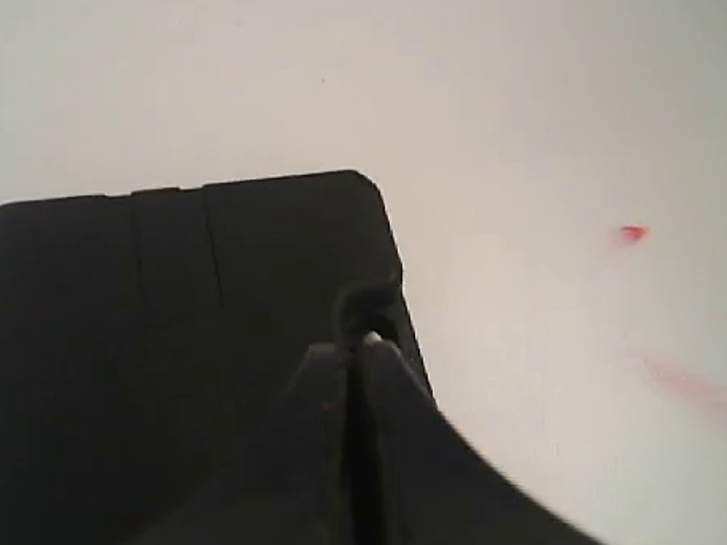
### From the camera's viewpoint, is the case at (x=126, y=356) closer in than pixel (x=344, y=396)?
no

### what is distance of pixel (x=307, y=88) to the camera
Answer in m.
0.553 metres

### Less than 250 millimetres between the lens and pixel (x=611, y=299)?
no

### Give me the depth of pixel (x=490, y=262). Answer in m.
0.510 metres

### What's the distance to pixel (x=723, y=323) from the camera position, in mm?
525 millimetres

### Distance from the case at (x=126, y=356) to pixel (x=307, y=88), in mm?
262 millimetres

